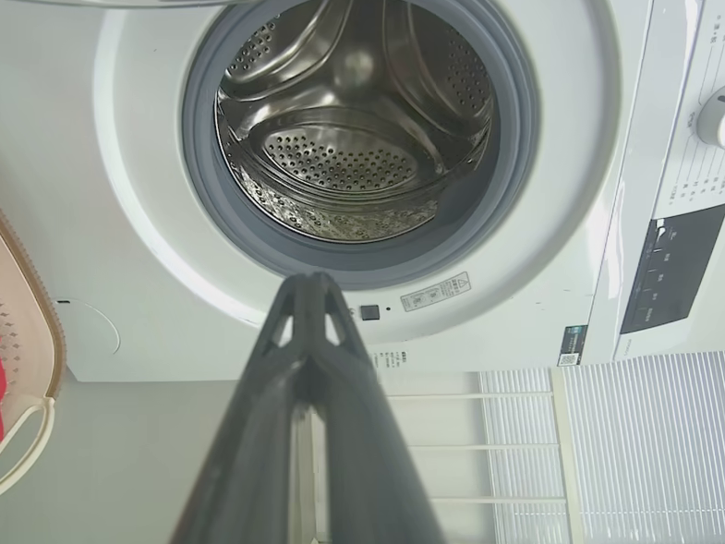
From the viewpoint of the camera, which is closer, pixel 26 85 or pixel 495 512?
pixel 26 85

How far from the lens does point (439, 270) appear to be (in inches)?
21.30

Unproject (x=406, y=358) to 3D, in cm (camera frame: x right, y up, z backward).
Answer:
(5.5, -11.2, -59.7)

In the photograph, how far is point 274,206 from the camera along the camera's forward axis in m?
0.522

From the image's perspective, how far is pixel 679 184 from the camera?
0.473 metres

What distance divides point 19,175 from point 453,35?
0.466 m

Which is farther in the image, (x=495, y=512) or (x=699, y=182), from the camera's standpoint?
(x=495, y=512)

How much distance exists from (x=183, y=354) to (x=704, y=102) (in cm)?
64.1

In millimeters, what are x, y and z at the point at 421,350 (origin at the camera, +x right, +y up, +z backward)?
(72, -99, -589)

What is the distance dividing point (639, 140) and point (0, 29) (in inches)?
23.40

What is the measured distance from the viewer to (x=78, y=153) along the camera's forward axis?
1.427ft

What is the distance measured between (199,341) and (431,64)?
43.4cm

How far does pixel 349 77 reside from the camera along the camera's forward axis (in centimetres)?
44.1

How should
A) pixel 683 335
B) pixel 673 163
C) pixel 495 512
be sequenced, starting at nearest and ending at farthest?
pixel 673 163, pixel 683 335, pixel 495 512

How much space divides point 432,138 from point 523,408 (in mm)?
1767

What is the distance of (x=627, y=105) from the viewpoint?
416mm

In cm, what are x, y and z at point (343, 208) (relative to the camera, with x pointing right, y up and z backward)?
(-2.4, 7.4, -52.2)

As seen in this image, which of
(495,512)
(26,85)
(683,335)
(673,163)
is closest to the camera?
(26,85)

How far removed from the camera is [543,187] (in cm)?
47.1

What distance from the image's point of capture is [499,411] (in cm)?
198.8

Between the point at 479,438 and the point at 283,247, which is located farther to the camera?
the point at 479,438

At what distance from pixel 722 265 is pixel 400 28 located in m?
0.449

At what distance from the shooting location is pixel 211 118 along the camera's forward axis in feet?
1.449
